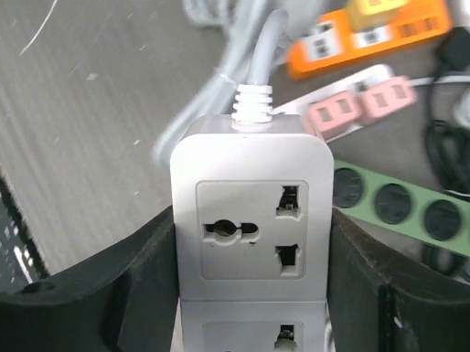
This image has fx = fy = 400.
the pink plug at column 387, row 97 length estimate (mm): 45
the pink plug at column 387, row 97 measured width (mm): 26
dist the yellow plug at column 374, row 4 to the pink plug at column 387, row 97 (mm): 79
